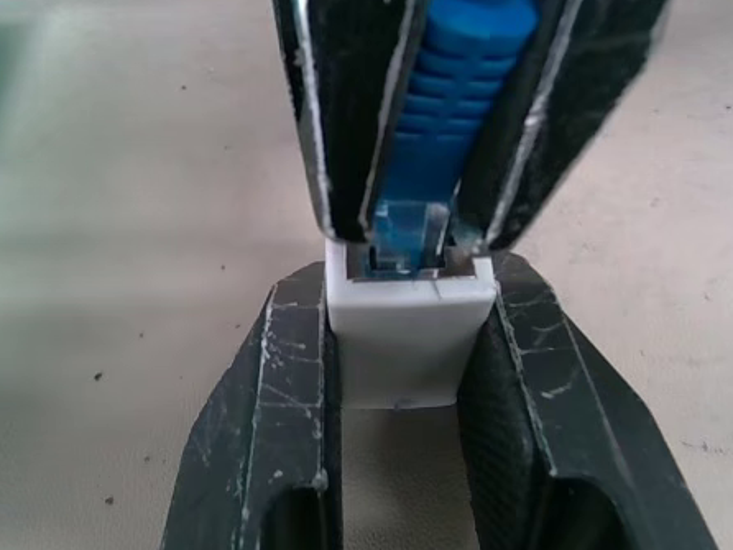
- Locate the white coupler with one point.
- (408, 330)
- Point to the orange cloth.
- not found
